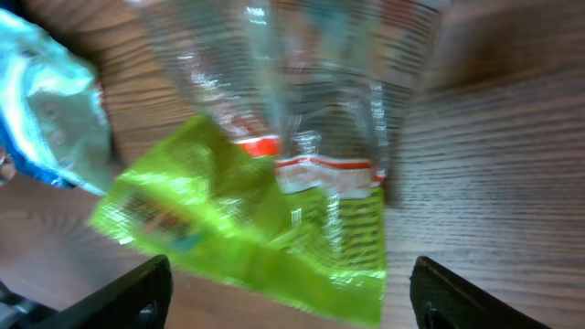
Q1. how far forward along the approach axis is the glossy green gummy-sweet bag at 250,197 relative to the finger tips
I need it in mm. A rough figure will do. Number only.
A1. 49

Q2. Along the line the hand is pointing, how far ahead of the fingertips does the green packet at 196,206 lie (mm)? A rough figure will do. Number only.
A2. 47

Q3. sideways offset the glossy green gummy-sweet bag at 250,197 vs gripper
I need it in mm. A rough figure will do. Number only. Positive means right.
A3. -18

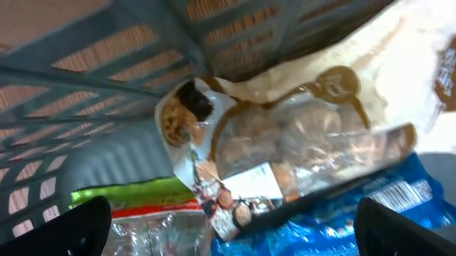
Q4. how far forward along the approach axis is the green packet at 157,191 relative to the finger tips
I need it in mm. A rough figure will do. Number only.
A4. 90

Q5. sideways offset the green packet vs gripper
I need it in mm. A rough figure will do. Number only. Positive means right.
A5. -63

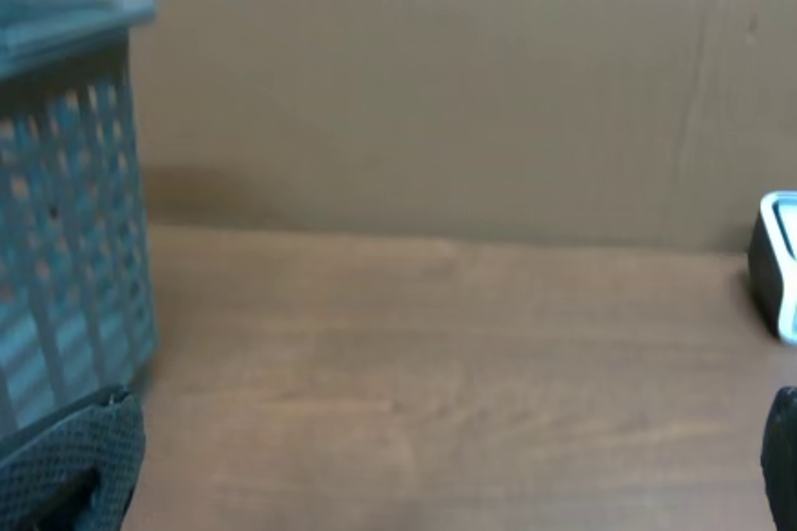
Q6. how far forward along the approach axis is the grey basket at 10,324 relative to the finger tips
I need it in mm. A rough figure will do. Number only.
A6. 156

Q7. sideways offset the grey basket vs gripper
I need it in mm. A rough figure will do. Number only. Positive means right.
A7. -209

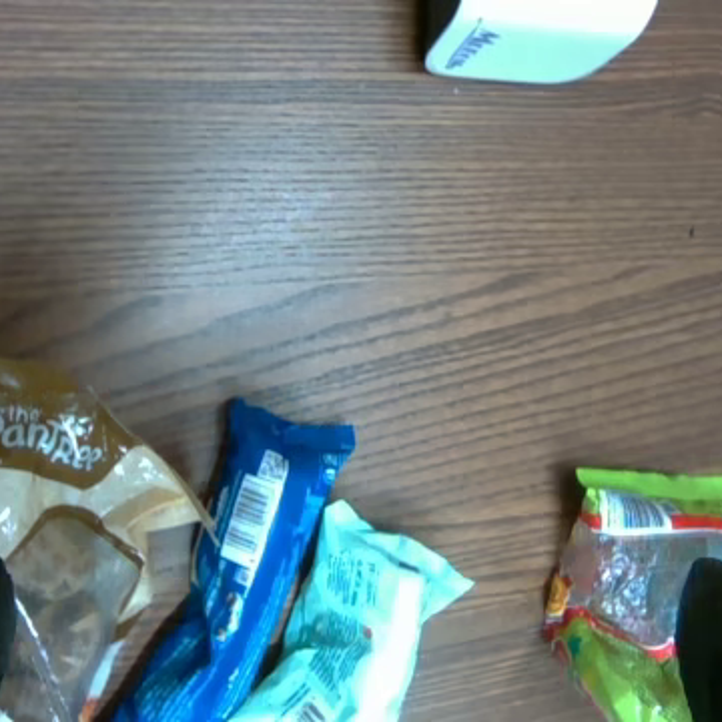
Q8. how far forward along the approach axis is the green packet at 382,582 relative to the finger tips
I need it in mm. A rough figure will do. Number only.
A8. 144

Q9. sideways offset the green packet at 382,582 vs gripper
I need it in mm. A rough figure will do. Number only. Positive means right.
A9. +20

